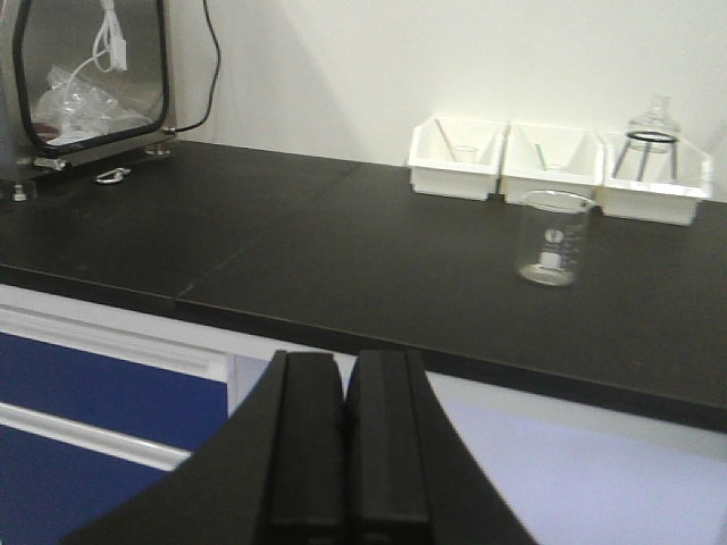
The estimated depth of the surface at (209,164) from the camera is 113.1 centimeters.
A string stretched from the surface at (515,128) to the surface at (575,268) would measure 53.2 centimeters.
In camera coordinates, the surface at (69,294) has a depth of 63.8 centimeters.
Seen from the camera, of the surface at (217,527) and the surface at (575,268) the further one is the surface at (575,268).
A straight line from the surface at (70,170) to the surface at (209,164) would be 25.4 centimeters long.
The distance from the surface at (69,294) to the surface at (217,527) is 64.7 centimeters.
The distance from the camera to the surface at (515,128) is 111.5 centimeters.
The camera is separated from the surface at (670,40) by 102.3 centimeters.
